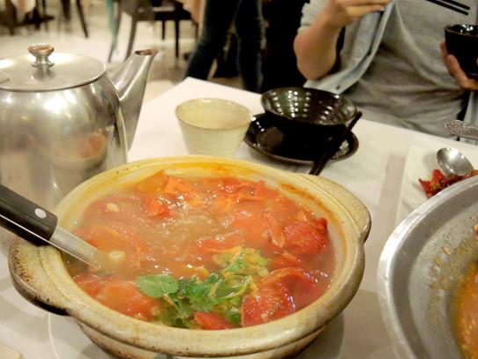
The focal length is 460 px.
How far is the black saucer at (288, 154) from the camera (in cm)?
58.1
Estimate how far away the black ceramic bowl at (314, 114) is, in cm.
57.0
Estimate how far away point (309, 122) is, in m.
0.543
